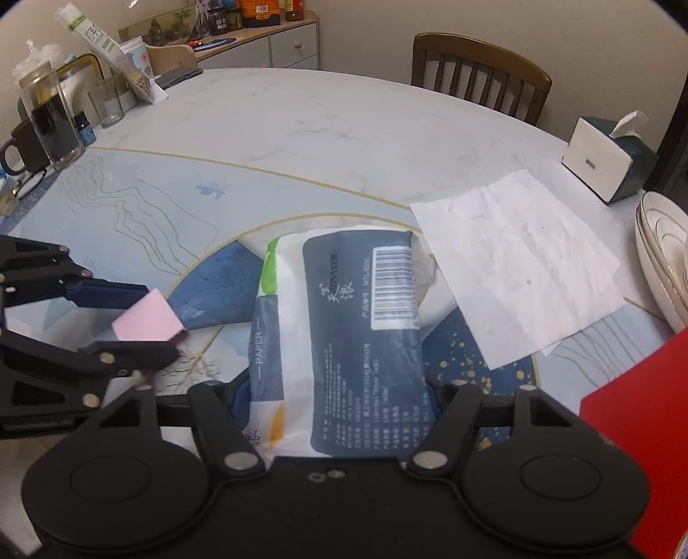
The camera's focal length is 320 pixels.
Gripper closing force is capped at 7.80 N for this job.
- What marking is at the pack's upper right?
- There is a barcode printed on a white patch.
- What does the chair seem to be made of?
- The chair seems to be made of wood.
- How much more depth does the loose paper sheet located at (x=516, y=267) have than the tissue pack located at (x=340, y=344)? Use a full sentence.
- Measured from the camera, the loose paper sheet located at (x=516, y=267) sits behind the tissue pack located at (x=340, y=344) by 10.4 cm.
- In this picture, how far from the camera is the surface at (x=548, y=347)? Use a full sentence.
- Relative to the camera, the surface at (x=548, y=347) sits at a depth of 17.4 cm.
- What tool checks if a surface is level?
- A spirit level.
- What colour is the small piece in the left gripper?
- Pale pink.
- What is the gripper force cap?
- 7.80 N
